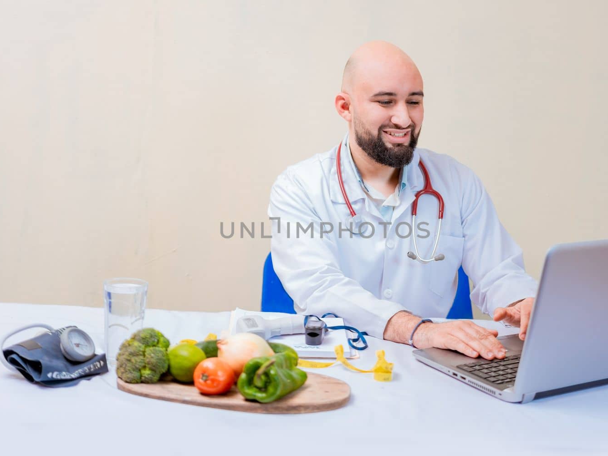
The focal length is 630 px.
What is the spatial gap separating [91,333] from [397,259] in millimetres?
1048

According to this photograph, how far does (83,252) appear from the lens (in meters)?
2.84

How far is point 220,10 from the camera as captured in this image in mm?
2678

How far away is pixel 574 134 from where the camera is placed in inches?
105

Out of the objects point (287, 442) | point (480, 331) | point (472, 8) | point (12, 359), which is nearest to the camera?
point (287, 442)

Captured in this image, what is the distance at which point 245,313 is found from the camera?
61.1 inches

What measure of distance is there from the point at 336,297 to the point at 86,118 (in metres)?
1.61

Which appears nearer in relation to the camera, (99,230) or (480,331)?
(480,331)

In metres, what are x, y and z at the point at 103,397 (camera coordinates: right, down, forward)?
(-0.34, 0.28, 1.07)

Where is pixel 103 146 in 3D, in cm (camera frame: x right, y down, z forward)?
(-87, -35, 276)

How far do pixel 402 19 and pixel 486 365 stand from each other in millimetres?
1822

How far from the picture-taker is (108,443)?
2.98 ft

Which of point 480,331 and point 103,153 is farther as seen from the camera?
point 103,153

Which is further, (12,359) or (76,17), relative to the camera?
(76,17)

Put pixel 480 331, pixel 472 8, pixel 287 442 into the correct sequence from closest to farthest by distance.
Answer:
pixel 287 442
pixel 480 331
pixel 472 8

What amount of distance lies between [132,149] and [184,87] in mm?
351

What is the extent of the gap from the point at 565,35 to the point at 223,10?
4.75 feet

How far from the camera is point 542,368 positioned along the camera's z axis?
1.07m

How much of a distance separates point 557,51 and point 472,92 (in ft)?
1.27

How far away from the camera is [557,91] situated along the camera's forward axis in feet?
8.72

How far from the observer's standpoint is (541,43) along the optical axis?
8.65 feet

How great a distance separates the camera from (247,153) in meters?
2.75

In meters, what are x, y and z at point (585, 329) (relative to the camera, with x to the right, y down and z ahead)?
(0.48, 0.17, 1.06)
